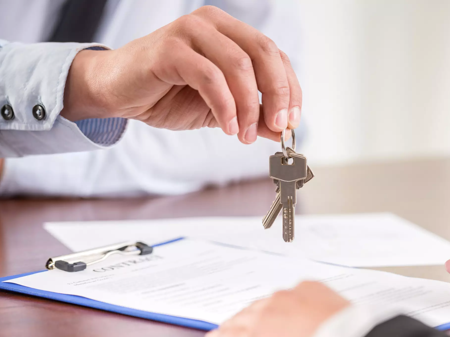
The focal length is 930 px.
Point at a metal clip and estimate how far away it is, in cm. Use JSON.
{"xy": [97, 256], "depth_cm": 68.1}
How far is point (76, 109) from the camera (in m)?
0.807
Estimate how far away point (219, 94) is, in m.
0.649
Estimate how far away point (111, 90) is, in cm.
74.2
